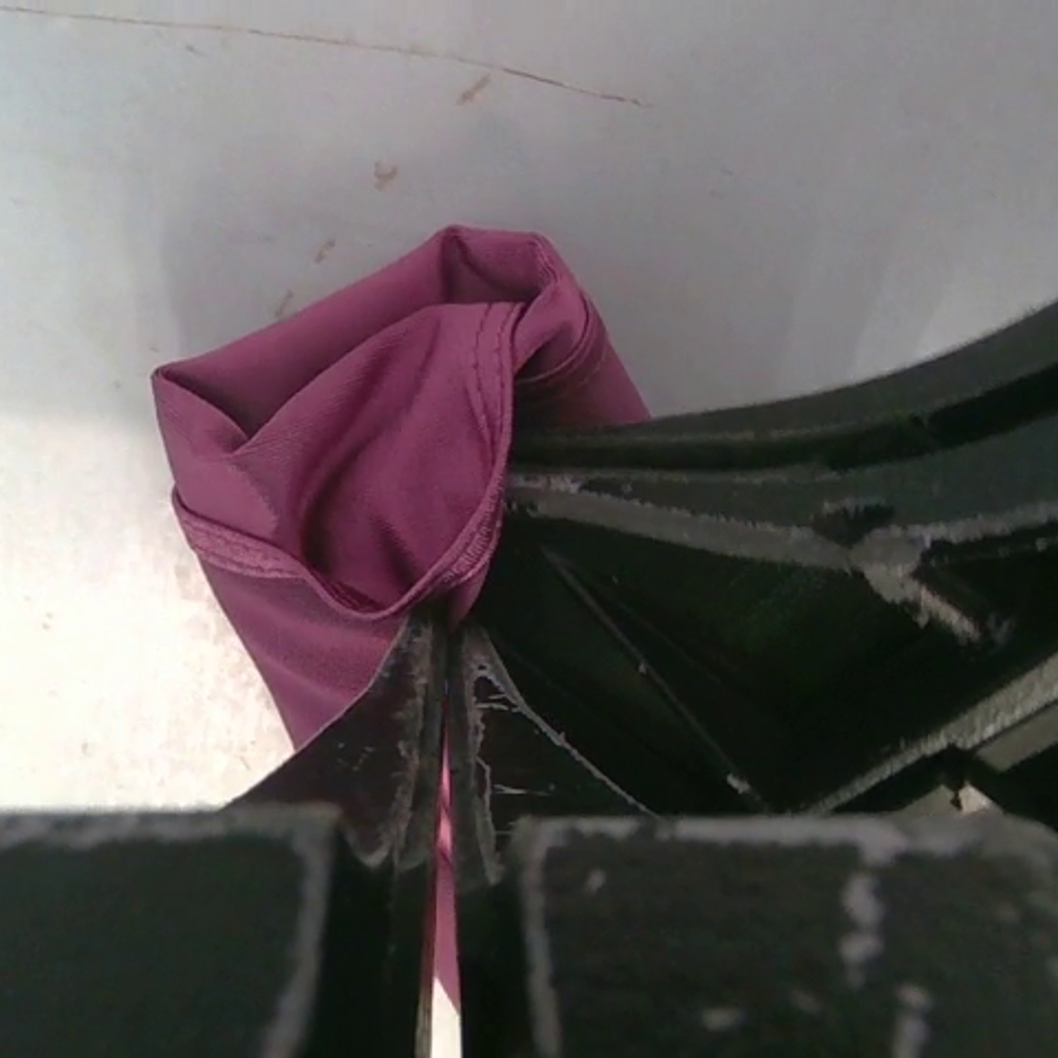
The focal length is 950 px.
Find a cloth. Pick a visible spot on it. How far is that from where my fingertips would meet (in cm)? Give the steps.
Where the fingertips would meet: pixel (451, 646), depth ≈ 14.9 cm
Cloth: pixel (336, 424), depth ≈ 14.6 cm
Forward = object depth − fingertip depth = 14.6 − 14.9 = -0.3 cm
Right of the fingertips ≈ -1.8 cm
Down from the fingertips ≈ -3.4 cm
Distance = √(forward² + right² + down²) = √((-0.3)² + (-1.8)² + (-3.4)²) = 3.9 cm
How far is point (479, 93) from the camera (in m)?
0.151
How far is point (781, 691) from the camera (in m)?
0.136
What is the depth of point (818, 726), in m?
0.132
